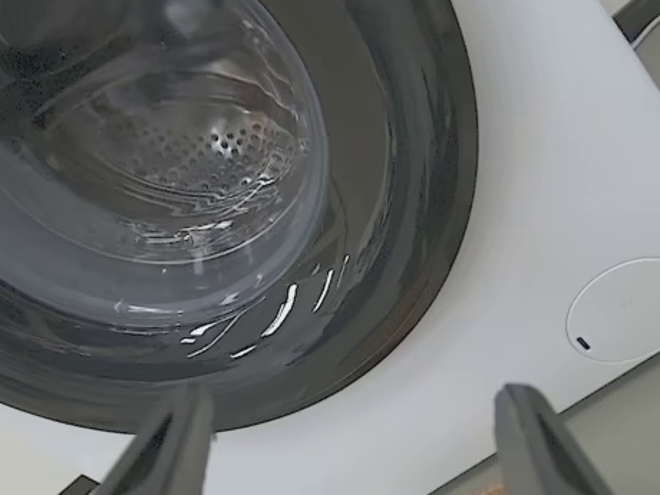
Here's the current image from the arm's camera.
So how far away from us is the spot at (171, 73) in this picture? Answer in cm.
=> 53.1 cm
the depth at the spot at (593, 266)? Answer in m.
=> 0.594 m
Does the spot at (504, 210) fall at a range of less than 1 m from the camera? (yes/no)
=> Yes
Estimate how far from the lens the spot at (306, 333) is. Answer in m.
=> 0.582 m
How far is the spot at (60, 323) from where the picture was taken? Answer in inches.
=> 23.6 in
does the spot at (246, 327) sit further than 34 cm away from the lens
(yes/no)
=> Yes
